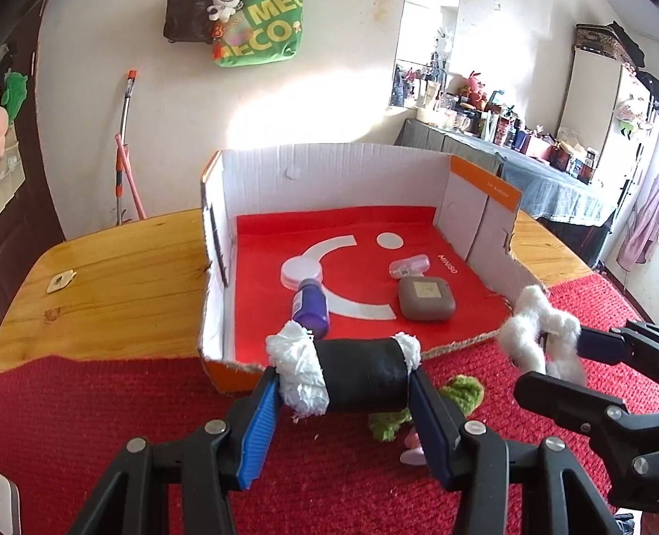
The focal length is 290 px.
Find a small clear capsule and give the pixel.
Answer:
[407,265]

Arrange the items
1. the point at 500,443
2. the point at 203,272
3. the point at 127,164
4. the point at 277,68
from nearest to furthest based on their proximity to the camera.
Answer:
the point at 500,443, the point at 203,272, the point at 127,164, the point at 277,68

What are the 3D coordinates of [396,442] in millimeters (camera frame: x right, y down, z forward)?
(41, 109, 151)

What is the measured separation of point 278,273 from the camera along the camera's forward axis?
276mm

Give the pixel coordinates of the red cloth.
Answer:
(112, 425)

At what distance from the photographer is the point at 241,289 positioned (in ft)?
0.833

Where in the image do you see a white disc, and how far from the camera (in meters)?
(301,272), 0.263 meters

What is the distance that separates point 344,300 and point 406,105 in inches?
51.10

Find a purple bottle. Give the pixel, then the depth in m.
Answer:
(312, 308), 0.199 m

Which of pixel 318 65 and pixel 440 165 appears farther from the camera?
pixel 318 65

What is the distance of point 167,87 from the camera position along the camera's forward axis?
0.868 m

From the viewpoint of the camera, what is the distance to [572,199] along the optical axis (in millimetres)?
865

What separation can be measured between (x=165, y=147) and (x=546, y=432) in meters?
1.416

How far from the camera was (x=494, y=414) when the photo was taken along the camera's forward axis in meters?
0.163

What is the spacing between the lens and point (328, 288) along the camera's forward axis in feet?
0.860

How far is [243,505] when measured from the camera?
0.373 feet

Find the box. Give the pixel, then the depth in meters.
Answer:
(335, 174), 0.318 meters

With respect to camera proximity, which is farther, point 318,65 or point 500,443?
point 318,65

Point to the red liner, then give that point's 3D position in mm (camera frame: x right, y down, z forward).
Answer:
(270, 313), at (-49, 38, 231)

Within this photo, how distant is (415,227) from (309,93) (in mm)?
1018

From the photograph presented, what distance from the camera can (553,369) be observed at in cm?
10.0

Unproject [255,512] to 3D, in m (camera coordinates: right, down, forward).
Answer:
(-0.045, 0.134, 0.111)

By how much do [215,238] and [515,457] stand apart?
0.241 metres
